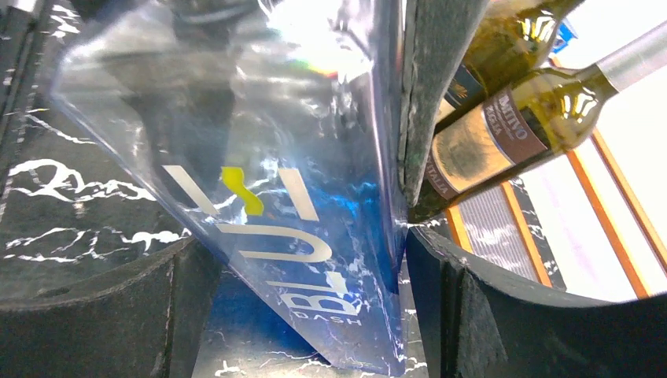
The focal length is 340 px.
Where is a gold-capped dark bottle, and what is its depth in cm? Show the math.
Location: (536, 120)
Edge pixels: (519, 80), (555, 156)
Span in pixels = sqrt((555 - 519)**2 + (156 - 80)**2) = 84 px
Real span ~ 6.7 cm
Depth = focal length * real span / span in pixels = 340 * 6.7 / 84 = 27.1 cm
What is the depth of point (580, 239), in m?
0.574
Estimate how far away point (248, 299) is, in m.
0.258
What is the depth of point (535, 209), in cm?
60.4
